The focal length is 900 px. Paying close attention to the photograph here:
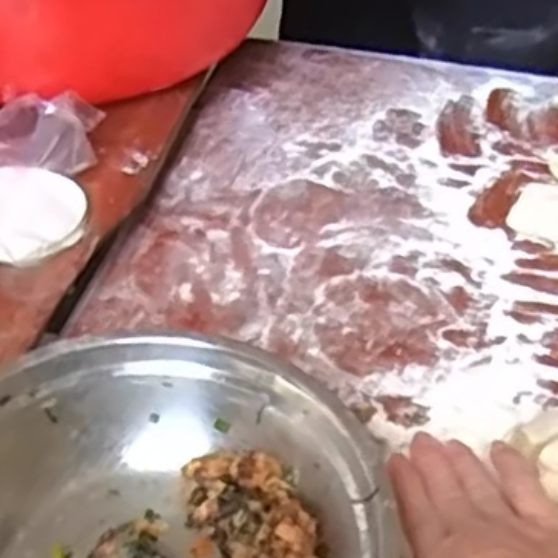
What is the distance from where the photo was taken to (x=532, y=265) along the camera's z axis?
62.6 centimetres

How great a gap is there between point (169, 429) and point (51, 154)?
0.215m

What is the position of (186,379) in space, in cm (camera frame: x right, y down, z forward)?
(-5.1, 5.6, 49.4)

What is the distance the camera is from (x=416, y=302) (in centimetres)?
59.8

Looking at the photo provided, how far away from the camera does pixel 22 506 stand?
469 mm

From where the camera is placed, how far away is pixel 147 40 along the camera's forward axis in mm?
685

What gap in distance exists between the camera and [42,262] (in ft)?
1.861

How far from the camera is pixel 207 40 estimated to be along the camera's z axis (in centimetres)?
71.3

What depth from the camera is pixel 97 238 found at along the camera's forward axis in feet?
1.926

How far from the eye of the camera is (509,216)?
649 mm

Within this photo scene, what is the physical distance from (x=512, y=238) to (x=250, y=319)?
201 millimetres

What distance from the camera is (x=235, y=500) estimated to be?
463mm

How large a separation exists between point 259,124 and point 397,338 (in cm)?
25.3

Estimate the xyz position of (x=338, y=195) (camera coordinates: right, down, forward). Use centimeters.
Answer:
(4.4, -6.2, 68.0)

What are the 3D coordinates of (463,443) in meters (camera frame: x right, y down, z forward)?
(0.101, 0.091, 0.488)

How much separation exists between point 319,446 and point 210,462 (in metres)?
0.063

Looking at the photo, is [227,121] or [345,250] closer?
[345,250]

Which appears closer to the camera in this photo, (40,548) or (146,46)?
(40,548)

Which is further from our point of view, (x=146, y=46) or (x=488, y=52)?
(x=488, y=52)

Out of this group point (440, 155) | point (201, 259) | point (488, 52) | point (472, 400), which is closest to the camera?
point (472, 400)

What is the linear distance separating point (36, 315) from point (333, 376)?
18.4 centimetres

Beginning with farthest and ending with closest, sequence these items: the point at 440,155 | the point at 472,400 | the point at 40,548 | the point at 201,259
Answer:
the point at 440,155 → the point at 201,259 → the point at 472,400 → the point at 40,548

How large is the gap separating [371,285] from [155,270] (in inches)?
5.84
